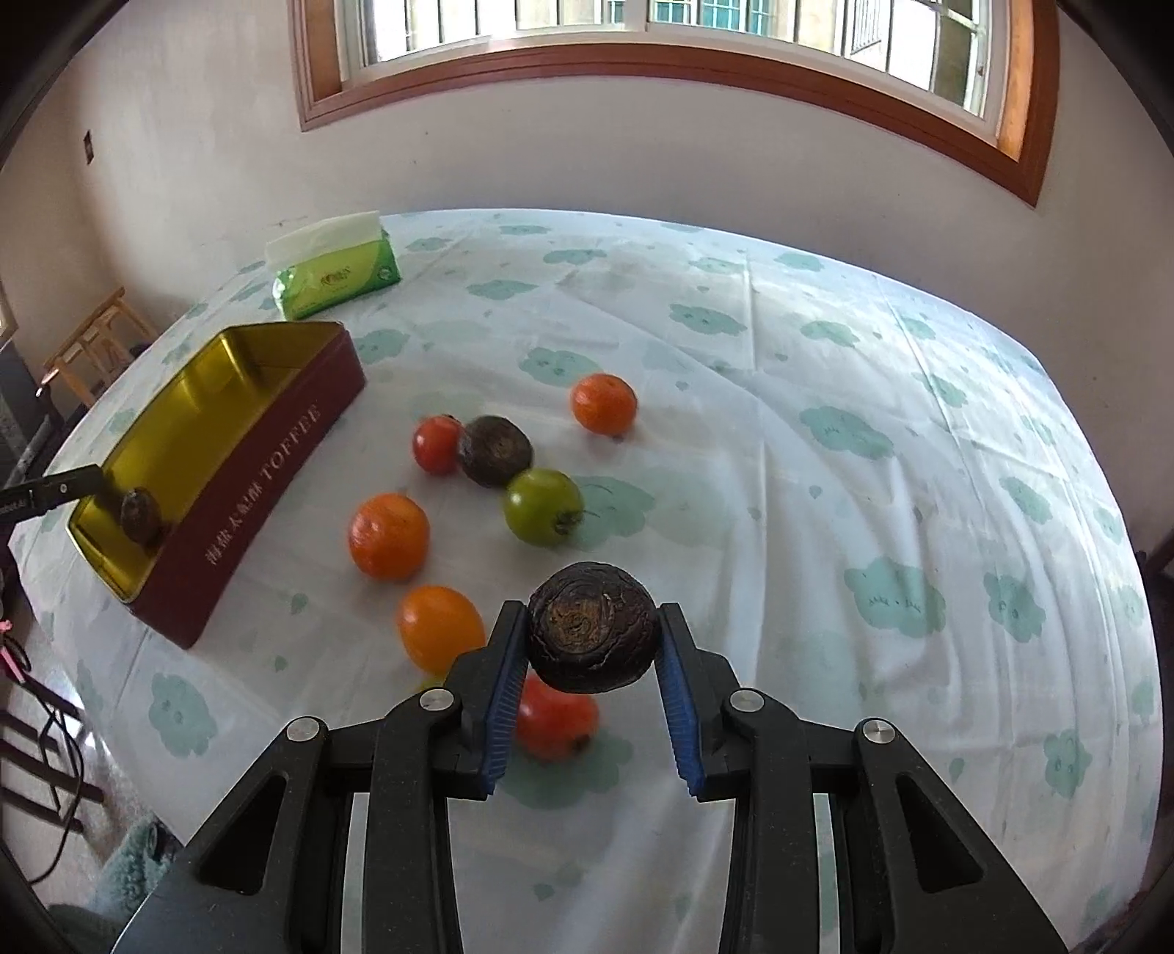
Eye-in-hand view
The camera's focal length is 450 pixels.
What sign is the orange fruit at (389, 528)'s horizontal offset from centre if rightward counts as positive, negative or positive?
negative
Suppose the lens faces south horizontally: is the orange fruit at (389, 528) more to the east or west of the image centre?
east
